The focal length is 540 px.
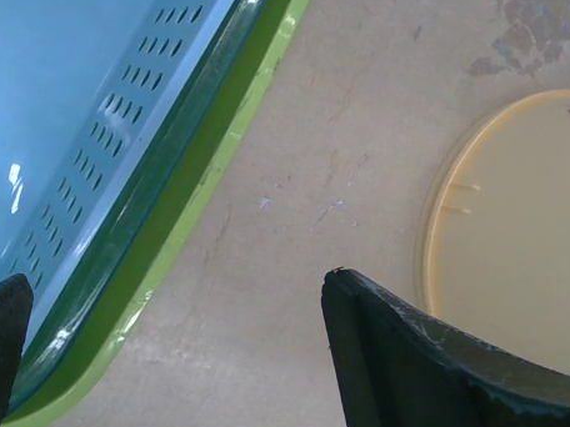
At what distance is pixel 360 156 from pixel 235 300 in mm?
127

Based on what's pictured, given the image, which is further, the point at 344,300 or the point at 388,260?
the point at 388,260

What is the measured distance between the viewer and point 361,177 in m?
0.373

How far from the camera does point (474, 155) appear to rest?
16.31 inches

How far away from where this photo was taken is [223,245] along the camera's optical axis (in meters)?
0.334

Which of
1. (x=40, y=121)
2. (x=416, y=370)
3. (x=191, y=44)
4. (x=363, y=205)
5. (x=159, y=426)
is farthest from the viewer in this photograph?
(x=363, y=205)

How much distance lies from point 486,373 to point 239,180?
26.1 centimetres

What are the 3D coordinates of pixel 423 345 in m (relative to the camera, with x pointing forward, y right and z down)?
(0.095, 0.023, 0.022)

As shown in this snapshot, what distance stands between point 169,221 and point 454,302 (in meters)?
0.256

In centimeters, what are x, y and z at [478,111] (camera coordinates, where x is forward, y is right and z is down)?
(40.9, 13.9, -7.5)

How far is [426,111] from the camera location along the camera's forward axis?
38.8 cm

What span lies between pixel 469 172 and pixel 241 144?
0.601 ft

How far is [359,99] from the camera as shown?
0.361 meters

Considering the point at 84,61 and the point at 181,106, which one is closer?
the point at 181,106

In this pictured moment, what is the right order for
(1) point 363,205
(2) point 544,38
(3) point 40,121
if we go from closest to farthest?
(3) point 40,121 → (1) point 363,205 → (2) point 544,38

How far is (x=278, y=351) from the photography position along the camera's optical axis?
14.38 inches

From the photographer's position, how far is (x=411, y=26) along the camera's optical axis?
37.1 centimetres

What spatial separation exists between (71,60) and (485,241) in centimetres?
30.4

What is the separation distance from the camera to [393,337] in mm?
103

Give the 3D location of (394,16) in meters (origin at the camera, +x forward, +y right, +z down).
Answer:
(0.363, 0.072, -0.131)

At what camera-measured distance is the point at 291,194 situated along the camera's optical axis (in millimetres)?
350

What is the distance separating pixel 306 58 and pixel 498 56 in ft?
0.521

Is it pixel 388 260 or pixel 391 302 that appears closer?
pixel 391 302
